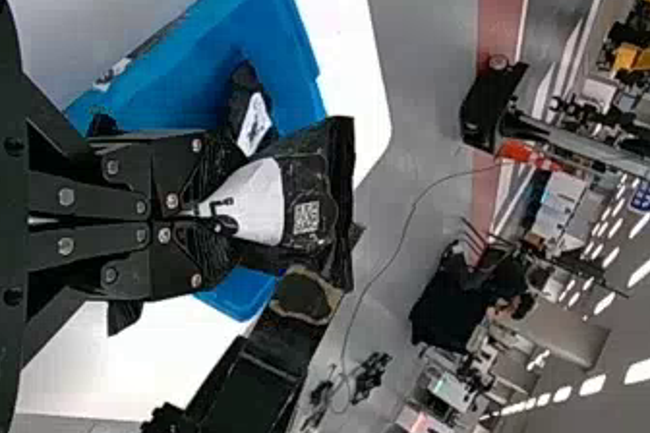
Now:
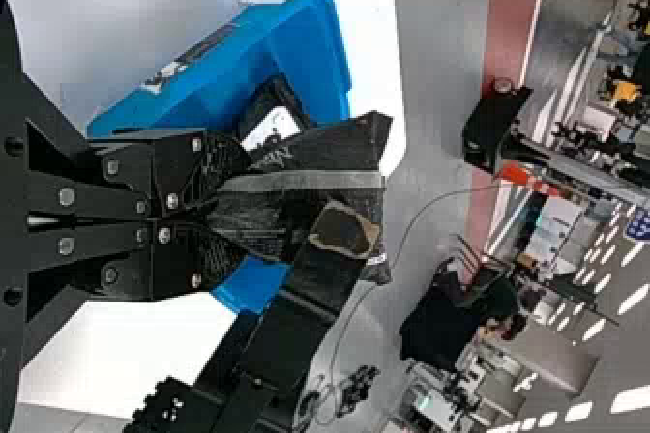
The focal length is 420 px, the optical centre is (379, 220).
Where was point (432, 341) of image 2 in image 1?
[442, 324]
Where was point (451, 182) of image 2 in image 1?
[451, 164]
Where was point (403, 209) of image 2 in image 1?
[403, 196]
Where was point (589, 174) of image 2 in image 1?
[590, 148]
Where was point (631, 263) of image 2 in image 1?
[639, 235]
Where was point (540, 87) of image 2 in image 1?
[537, 62]
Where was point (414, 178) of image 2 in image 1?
[412, 163]
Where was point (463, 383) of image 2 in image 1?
[476, 364]
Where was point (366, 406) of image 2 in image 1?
[381, 392]
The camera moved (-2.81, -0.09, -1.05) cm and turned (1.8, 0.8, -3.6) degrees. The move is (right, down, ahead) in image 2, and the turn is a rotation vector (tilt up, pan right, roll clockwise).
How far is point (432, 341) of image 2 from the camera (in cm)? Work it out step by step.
Match in image 1: (442, 324)
Lens distortion: small
Without the rotation = (442, 324) rotated by (-1.8, -0.8, 3.6) degrees = (429, 342)
Shift in x = 429 - 432 = -3 px, too small to triangulate
Depth ≈ 458.5 cm
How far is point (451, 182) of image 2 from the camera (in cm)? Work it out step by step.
Match in image 1: (451, 164)
Lens distortion: small
Without the rotation = (451, 164) rotated by (-1.8, -0.8, 3.6) degrees = (448, 182)
Shift in x = 448 - 451 = -3 px, too small to triangulate
Depth ≈ 368.1 cm
